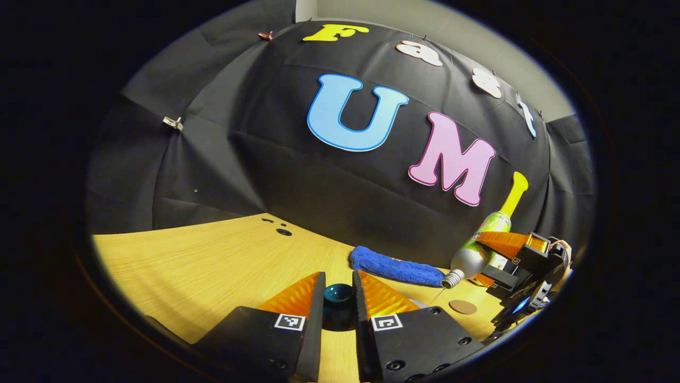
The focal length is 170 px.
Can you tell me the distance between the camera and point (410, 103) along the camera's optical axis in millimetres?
497

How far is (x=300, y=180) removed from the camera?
1.895 feet

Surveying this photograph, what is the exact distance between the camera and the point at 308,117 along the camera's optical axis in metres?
0.512

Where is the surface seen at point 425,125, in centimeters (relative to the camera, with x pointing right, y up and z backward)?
(31.2, 29.5, -50.3)

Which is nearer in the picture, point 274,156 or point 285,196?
point 274,156

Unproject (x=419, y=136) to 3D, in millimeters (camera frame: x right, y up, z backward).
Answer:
(282, 242, -510)

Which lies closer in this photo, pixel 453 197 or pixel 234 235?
pixel 234 235

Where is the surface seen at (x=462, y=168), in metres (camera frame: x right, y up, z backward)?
(0.451, 0.122, -0.495)

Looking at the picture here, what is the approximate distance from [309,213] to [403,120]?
0.510 meters

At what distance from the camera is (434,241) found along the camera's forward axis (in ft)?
1.834

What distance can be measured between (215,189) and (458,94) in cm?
109.9

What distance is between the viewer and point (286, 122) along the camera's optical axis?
1.713 ft

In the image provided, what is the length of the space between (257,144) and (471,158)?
804 millimetres

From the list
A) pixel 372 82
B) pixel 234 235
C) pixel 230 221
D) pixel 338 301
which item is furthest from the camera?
pixel 372 82

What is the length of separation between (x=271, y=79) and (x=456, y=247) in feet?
3.510

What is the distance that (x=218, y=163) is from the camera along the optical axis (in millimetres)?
503

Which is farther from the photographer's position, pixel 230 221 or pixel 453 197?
pixel 453 197

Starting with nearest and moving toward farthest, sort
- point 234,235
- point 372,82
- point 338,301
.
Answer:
point 338,301 < point 234,235 < point 372,82

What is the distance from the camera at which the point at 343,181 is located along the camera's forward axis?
0.561 meters

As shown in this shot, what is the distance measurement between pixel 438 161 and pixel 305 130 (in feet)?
1.557

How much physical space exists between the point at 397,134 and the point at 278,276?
567mm

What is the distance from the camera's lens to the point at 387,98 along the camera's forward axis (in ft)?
1.632

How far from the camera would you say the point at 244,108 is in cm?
49.0
